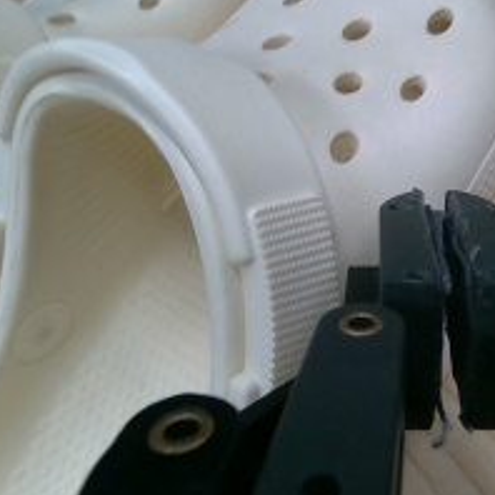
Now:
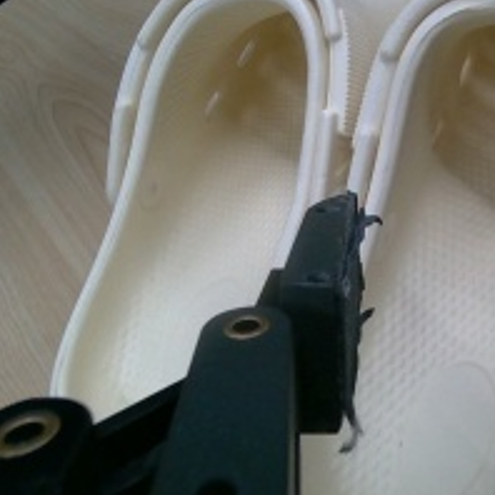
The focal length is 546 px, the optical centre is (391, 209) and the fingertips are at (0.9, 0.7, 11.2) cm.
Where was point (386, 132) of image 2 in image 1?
[10, 223]
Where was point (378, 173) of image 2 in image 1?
[6, 270]
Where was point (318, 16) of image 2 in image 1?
out of view
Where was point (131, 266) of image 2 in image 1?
out of view
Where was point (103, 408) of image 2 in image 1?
out of view
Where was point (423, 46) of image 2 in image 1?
[29, 129]
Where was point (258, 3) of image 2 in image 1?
out of view
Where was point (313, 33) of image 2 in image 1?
out of view
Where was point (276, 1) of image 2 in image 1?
out of view
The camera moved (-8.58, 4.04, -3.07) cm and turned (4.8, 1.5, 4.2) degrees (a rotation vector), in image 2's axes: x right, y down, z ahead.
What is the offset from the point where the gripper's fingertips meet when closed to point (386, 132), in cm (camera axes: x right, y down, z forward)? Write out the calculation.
Match in image 1: (10, 223)
Lens distortion: small
With the camera's turn undone = (10, 223) rotated by (-4.8, -1.5, -4.2) degrees = (-11, 299)
Disparity in x = -11 - 386 = -397 px
Pixels from centre = -11 - 391 = -402 px
Depth = (focal length * move right - pixels from centre * move ahead) / disparity = (546 * (-8.58) - (-402) * (-3.07)) / (-397) = (-4684.68 - 1234.14) / (-397) = -5918.82 / (-397) = 14.9 cm
Right of the camera = (x - centre x) * depth / focal length = (386 - 391) * 14.9 / 546 = -0.1 cm
Down from the camera = (y - centre y) * depth / focal length = (132 - 209) * 14.9 / 546 = -2.1 cm
From the fingertips = (right, down, depth) - fingertips = (-0.1, -2.1, 14.9) - (0.9, 0.7, 11.2) = (-1.0, -2.8, 3.7) cm
Between the fingers? no
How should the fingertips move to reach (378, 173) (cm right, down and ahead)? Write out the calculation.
Match in image 1: (6, 270)
Lens distortion: small
With the camera's turn undone = (6, 270) rotated by (-4.8, -1.5, -4.2) degrees = (-15, 348)
Disparity in x = -15 - 378 = -393 px
Pixels from centre = -15 - 391 = -406 px
Depth = (focal length * move right - pixels from centre * move ahead) / disparity = (546 * (-8.58) - (-406) * (-3.07)) / (-393) = (-4684.68 - 1246.42) / (-393) = -5931.1 / (-393) = 15.1 cm
Right of the camera = (x - centre x) * depth / focal length = (378 - 391) * 15.1 / 546 = -0.4 cm
Down from the camera = (y - centre y) * depth / focal length = (173 - 209) * 15.1 / 546 = -1.0 cm
From the fingertips = (right, down, depth) - fingertips = (-0.4, -1.0, 15.1) - (0.9, 0.7, 11.2) = (-1.3, -1.7, 3.9) cm
Between the fingers? no
